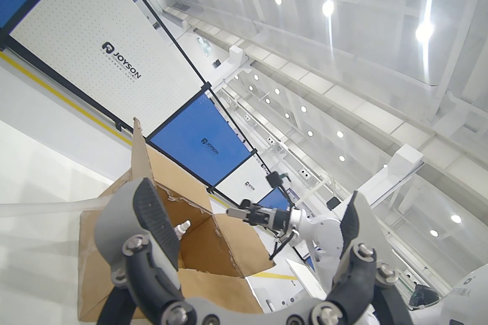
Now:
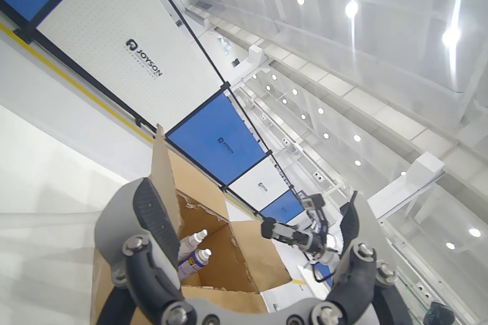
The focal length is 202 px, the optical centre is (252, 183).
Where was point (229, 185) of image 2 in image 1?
[216, 186]
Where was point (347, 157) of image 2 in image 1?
[331, 153]
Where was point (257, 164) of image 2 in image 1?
[243, 163]
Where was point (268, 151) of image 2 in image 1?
[253, 150]
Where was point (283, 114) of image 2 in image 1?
[267, 114]
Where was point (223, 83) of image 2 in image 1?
[204, 83]
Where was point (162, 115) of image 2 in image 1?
[142, 118]
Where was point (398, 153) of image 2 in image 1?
[379, 147]
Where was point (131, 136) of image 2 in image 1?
[111, 140]
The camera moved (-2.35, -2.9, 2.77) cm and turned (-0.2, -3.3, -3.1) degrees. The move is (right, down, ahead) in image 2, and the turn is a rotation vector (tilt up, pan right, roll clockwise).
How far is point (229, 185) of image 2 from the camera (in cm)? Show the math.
Same point in image 1: (216, 186)
Lens distortion: small
Corrected for the turn = (216, 186) rotated by (0.2, 3.3, 3.1) degrees = (228, 184)
Disparity in x = 228 - 229 = -1 px, too small to triangulate
Depth ≈ 383.7 cm
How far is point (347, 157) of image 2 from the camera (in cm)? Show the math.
Same point in image 1: (331, 153)
Lens distortion: small
Corrected for the turn = (331, 153) rotated by (0.2, 3.3, 3.1) degrees = (346, 156)
Disparity in x = 346 - 347 = -1 px, too small to triangulate
Depth ≈ 700.6 cm
